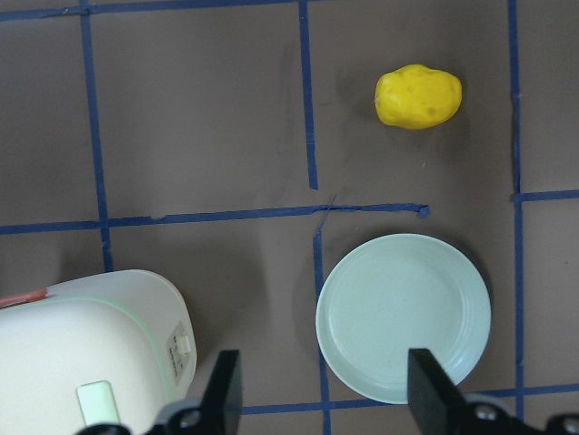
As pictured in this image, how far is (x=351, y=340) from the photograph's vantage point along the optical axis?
0.494 m

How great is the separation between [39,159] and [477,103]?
1.659 feet

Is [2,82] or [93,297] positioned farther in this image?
[2,82]

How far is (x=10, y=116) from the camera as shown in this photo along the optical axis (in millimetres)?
477

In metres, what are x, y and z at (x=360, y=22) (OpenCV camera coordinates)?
(0.080, -0.219, 0.468)

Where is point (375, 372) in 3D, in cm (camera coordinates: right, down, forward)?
(10.2, 18.3, 49.7)

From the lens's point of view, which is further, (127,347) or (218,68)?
(218,68)

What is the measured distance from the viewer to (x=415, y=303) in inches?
19.38

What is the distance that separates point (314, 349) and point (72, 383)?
273 millimetres

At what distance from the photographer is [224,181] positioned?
48.6 cm

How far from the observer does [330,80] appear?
475 mm

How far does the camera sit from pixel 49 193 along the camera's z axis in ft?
1.597

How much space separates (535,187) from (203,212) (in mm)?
390

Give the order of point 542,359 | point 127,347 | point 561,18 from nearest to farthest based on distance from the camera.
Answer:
point 127,347
point 561,18
point 542,359

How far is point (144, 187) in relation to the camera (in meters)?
0.486

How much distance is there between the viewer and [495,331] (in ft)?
1.654

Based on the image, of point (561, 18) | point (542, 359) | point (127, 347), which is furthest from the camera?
point (542, 359)

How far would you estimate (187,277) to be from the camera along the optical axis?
0.497 meters

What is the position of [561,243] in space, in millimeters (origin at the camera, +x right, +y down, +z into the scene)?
(323, 31, 494)

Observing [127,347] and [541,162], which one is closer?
[127,347]

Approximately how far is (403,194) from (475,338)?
188 millimetres

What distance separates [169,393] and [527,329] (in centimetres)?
41.7

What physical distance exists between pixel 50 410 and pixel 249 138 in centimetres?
31.6
